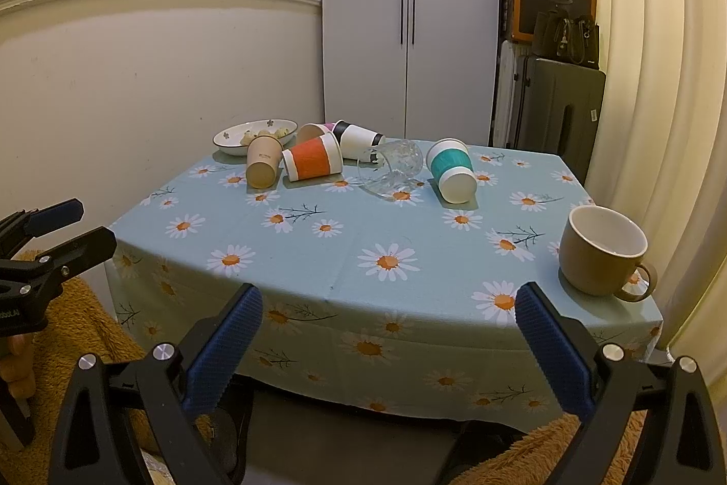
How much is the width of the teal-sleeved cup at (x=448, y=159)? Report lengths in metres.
I'd estimate 0.059 m.
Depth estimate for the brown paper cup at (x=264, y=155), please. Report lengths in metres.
Looks like 0.494 m.
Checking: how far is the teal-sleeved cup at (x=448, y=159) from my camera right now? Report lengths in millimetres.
The camera is 463 mm from the teal-sleeved cup at (x=448, y=159).
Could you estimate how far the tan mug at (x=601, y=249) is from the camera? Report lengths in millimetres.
Depth: 245 mm.
